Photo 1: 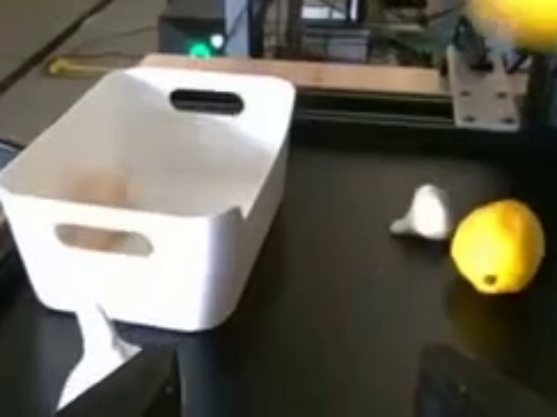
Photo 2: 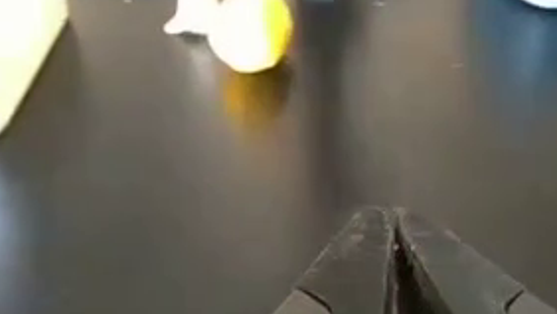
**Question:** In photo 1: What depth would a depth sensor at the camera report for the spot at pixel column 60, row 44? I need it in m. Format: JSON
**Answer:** {"result_m": 3.48}

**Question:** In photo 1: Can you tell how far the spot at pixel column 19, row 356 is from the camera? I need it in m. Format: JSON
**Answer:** {"result_m": 0.40}

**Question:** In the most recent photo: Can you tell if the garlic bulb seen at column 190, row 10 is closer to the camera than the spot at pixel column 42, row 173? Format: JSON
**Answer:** {"result": false}

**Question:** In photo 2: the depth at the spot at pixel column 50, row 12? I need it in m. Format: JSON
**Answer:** {"result_m": 0.47}

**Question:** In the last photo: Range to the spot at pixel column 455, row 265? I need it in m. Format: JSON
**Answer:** {"result_m": 0.08}

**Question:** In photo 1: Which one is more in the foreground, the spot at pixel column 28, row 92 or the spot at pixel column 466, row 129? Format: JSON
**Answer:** {"result": "spot at pixel column 466, row 129"}

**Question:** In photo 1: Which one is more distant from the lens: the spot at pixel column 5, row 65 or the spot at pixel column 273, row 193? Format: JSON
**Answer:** {"result": "spot at pixel column 5, row 65"}

